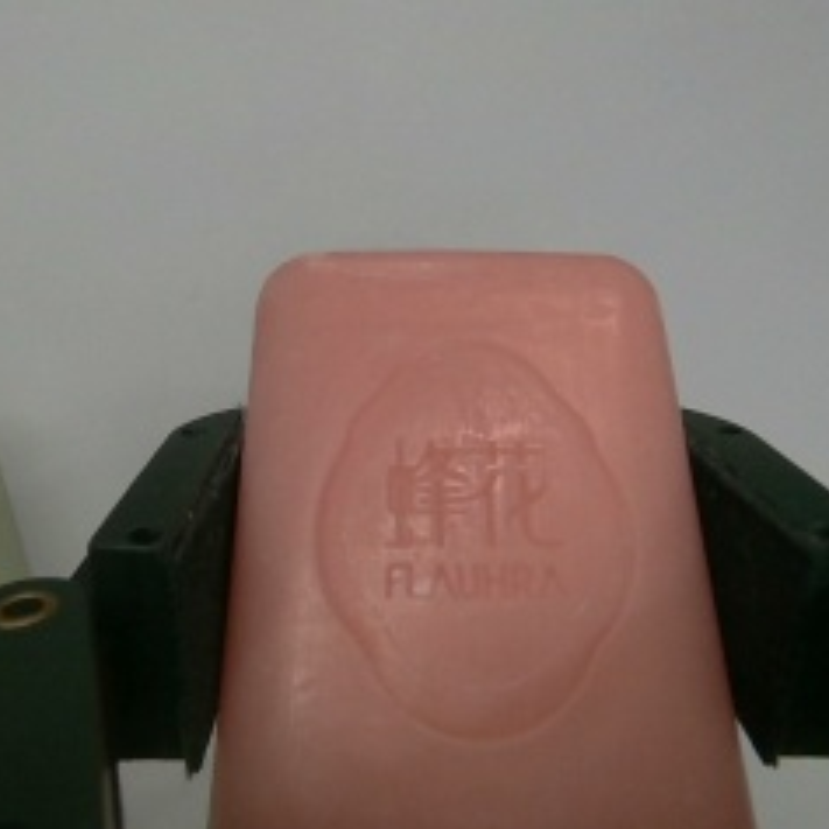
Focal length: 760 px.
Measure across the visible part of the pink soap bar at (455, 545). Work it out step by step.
True size ≈ 4.5 cm
Edge pixels: (239, 545), (701, 545)
Size in the image = 701 − 239 = 462 px
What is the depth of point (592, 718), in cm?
6.5
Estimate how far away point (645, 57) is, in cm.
28.5
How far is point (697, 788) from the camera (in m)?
0.065
